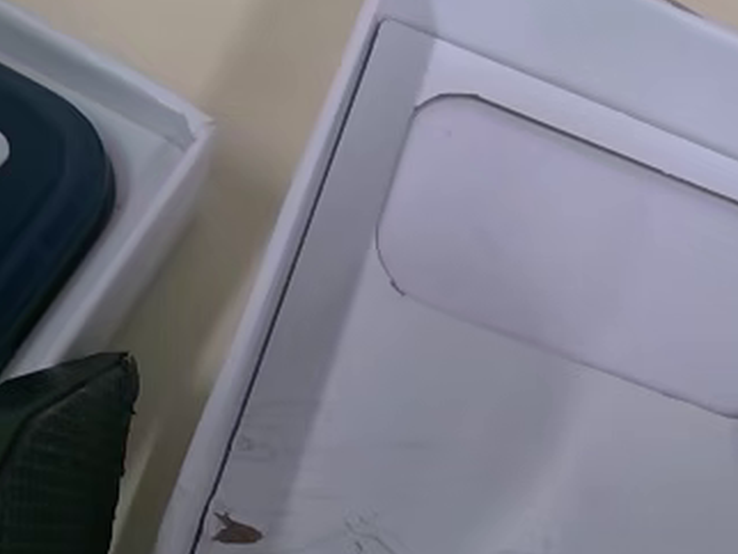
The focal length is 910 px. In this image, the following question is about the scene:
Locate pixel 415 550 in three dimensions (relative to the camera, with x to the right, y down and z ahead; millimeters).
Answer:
(6, 36, 116)

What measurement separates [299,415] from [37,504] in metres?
0.050

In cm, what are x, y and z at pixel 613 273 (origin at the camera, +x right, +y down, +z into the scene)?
(4.1, 0.0, 15.2)

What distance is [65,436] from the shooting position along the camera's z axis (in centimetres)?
8.2

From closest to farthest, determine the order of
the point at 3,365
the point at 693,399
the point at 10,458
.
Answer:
the point at 10,458
the point at 3,365
the point at 693,399

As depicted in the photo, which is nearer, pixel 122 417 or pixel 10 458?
pixel 10 458

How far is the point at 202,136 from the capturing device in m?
0.120

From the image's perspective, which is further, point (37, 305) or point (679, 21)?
point (679, 21)

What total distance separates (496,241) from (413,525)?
0.166 ft

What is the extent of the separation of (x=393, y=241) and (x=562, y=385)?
0.111 ft

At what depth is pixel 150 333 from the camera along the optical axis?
123 mm

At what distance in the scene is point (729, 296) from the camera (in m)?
0.157

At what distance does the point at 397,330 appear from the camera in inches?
5.23

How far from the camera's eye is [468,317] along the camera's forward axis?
0.451ft

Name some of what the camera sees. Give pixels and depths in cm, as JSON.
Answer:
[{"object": "thin insert", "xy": [599, 246], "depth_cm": 15.4}, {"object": "lid", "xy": [560, 461], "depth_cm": 12.9}]

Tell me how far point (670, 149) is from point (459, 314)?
0.060m

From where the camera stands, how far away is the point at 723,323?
0.153m

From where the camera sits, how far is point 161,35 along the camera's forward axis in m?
0.147
